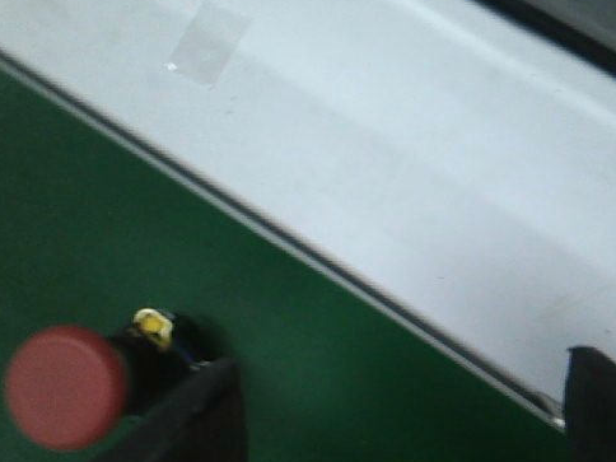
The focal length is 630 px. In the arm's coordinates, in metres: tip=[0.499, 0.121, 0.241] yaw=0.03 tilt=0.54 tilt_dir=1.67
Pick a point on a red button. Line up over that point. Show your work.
Red button: at (65, 382)
Going straight down, the gripper lands at: (428, 370)
Offset right in the picture ≈ -0.108 m
Offset up in the picture ≈ 0.002 m
Picture right, in the arm's axes = (cos(yaw), sin(yaw)) = (cos(0.03), sin(0.03)) = (1.000, 0.030)
Picture up, in the arm's axes = (-sin(yaw), cos(yaw)) = (-0.030, 1.000)
Move = offset right * picture right + offset up * picture up = -0.108 * (1.000, 0.030) + 0.002 * (-0.030, 1.000) = (-0.108, -0.001) m
New position = tip + move = (0.499, 0.121) + (-0.108, -0.001) = (0.391, 0.120) m
Distance to move = sqrt((-0.108)^2 + (-0.001)^2) = 0.108 m
Lined up before the move (within 0.02 m)? 0.108 >= 0.02, so no
